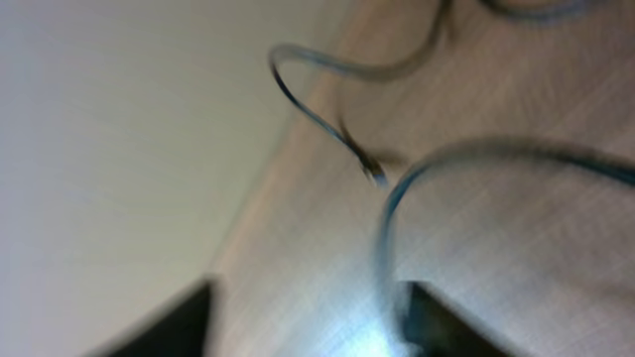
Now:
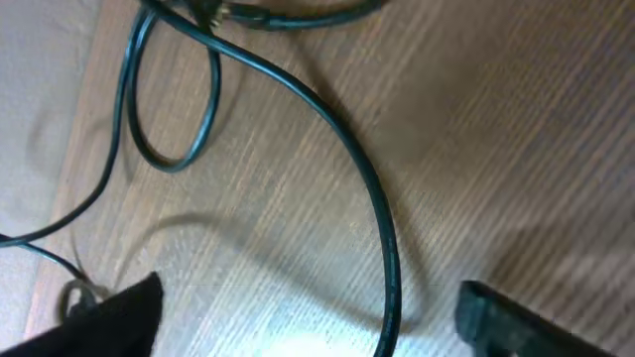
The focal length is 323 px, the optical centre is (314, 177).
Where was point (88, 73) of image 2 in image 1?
out of view
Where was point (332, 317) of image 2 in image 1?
out of view
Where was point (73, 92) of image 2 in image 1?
out of view
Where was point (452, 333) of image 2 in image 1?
out of view
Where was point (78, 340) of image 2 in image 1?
on the gripper
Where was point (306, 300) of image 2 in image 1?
out of view
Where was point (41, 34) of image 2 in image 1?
out of view
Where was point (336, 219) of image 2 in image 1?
out of view
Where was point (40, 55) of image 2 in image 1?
out of view
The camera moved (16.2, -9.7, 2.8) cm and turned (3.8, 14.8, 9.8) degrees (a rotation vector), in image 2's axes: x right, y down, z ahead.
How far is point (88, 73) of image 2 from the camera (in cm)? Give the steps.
Match in image 1: out of view, so can't triangulate
Depth ≈ 28.2 cm
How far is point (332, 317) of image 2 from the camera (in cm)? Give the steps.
Match in image 1: out of view, so can't triangulate
Depth ≈ 13.7 cm
